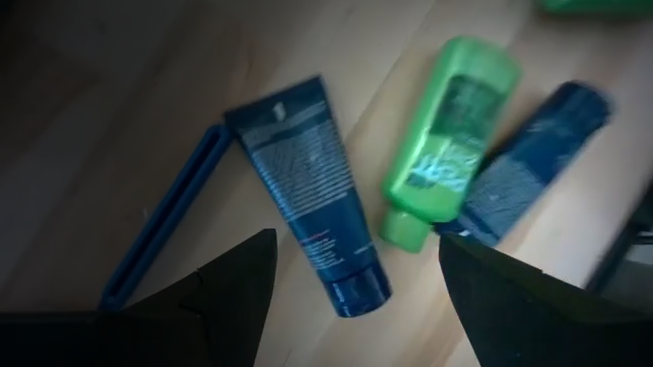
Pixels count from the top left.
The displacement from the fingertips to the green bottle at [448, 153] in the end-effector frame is 1.6 inches right, 0.8 inches up and 1.7 inches forward.
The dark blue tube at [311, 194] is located 1.4 inches from the end effector's fingertips.
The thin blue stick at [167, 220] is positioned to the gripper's left.
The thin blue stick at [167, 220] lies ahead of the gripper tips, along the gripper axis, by 1.0 inches.
